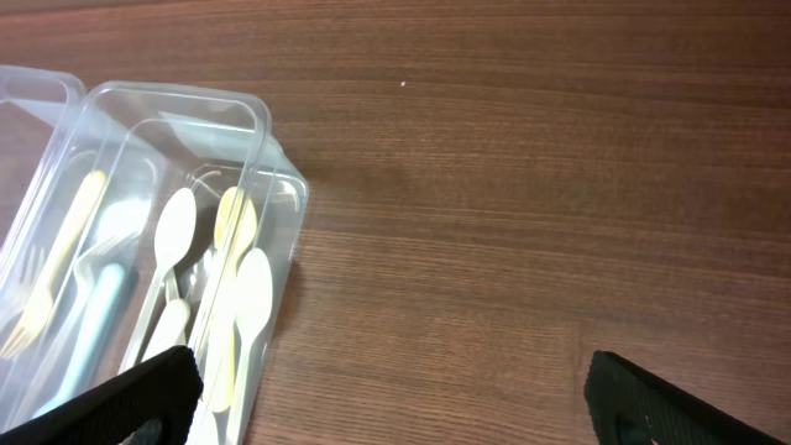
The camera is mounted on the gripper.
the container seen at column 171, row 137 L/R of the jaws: Left
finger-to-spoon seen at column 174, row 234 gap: 26.7 cm
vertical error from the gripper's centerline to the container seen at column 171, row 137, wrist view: Up by 0.4 cm
